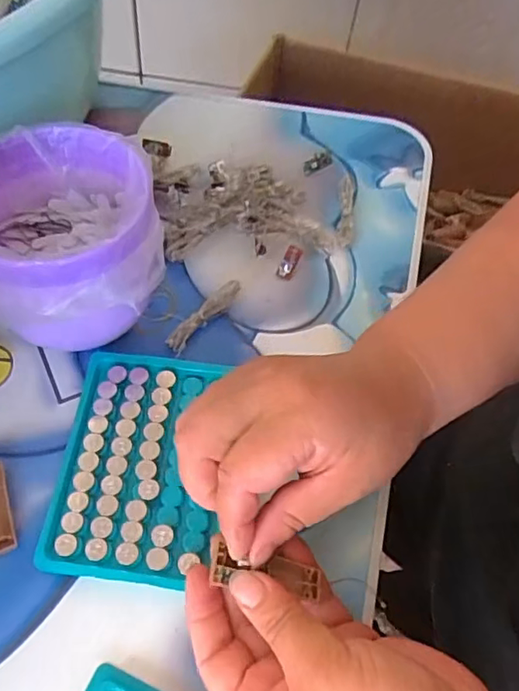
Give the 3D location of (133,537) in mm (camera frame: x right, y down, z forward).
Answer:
(-63, 97, 265)

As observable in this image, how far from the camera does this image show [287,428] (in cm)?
22.0

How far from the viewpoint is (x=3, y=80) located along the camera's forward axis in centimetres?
32.1

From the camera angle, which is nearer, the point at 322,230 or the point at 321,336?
the point at 321,336

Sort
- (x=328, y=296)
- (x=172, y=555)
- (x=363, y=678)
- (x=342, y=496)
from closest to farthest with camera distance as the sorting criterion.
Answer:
(x=363, y=678)
(x=342, y=496)
(x=172, y=555)
(x=328, y=296)

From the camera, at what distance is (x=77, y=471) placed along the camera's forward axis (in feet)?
0.928

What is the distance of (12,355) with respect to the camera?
0.339 meters

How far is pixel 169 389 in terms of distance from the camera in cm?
31.8

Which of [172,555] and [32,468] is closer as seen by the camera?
[172,555]

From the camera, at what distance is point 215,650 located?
0.737ft

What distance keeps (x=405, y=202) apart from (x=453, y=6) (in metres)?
0.776

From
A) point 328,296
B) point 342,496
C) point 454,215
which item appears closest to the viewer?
point 342,496

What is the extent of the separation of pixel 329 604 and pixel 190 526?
0.257 feet

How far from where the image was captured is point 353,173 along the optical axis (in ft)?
1.495

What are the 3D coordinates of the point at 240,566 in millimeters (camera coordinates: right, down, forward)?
(-8, 97, 233)

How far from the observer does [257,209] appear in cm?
39.8

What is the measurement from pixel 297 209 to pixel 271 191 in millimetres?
22

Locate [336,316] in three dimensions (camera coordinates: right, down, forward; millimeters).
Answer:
(48, -16, 376)

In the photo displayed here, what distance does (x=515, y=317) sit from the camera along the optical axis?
0.932ft

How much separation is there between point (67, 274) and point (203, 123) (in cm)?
24.7

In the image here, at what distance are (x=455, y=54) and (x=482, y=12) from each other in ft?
0.221

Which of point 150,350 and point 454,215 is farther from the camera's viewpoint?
point 454,215

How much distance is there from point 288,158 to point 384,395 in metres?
0.266
